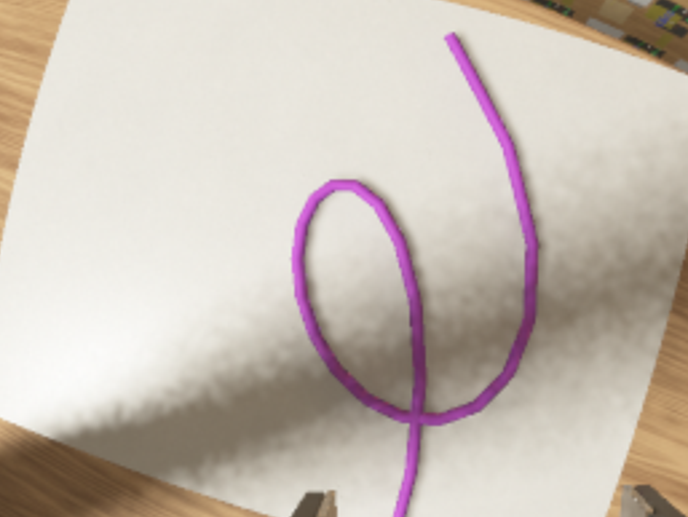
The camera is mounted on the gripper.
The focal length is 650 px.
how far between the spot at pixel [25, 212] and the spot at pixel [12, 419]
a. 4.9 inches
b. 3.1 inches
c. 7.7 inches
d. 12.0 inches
a
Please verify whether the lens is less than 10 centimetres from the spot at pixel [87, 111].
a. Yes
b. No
b
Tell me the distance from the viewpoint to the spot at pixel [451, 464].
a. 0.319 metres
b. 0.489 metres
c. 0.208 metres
a
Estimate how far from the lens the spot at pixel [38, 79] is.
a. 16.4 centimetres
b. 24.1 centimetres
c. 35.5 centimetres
c
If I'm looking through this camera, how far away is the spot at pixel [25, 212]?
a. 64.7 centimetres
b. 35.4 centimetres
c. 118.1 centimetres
b
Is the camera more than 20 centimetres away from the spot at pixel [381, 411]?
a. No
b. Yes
b
